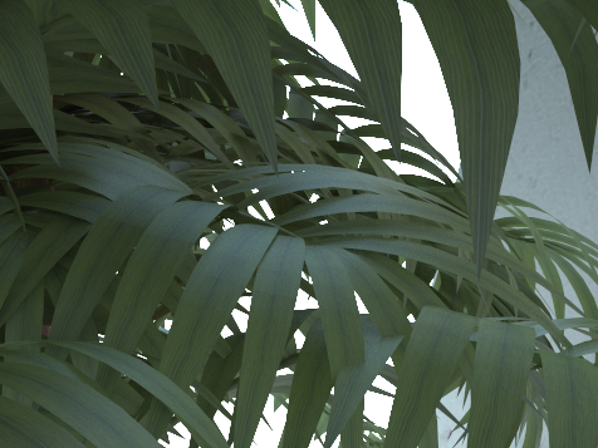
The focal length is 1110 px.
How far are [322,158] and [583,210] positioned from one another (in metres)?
1.52

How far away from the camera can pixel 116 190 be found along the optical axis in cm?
34

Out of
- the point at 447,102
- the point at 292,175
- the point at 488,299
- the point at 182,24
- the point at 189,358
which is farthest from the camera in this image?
the point at 447,102

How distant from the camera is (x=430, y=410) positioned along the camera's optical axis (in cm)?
26

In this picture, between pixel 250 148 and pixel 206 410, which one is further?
pixel 250 148

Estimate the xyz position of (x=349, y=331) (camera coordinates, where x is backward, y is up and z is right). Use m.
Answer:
(-0.28, -0.03, 0.01)

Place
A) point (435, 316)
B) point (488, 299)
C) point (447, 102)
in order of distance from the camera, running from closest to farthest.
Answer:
point (435, 316) → point (488, 299) → point (447, 102)

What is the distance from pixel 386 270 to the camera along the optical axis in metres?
0.31

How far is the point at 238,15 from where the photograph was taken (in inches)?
7.9

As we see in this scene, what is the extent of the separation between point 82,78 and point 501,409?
0.56 feet

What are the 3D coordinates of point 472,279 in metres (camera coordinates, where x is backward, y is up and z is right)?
(-0.32, -0.02, 0.05)

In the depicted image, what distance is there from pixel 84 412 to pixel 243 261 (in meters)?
0.10

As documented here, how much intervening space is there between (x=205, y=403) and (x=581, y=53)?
131 mm

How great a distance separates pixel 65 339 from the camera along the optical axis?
0.29 meters

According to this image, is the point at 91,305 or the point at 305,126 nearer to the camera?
the point at 91,305

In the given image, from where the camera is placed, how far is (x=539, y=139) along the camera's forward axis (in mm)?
1823

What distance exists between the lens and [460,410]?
86.1 inches

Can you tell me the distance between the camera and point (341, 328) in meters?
0.28

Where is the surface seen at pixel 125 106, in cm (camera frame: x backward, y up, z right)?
(-51, 5, -8)

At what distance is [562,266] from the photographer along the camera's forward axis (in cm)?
66

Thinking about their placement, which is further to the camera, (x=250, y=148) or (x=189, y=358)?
(x=250, y=148)

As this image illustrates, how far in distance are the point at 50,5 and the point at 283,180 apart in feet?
0.41

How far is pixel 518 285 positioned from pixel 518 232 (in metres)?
0.11
